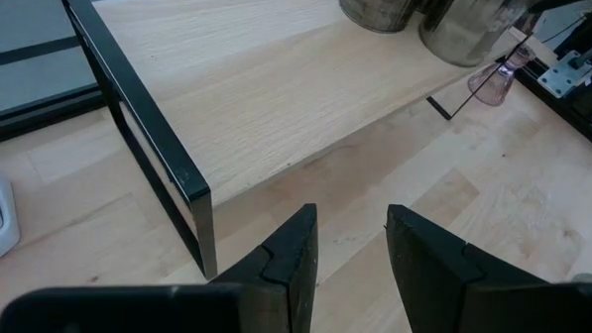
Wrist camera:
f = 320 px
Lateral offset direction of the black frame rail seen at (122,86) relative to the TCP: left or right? left
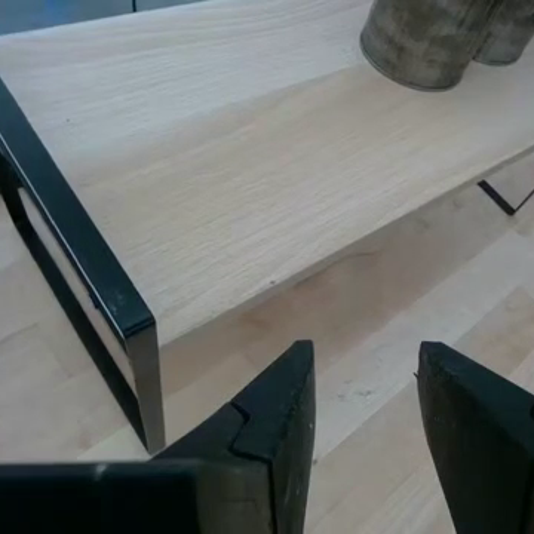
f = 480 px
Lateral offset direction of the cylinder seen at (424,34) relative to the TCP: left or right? right
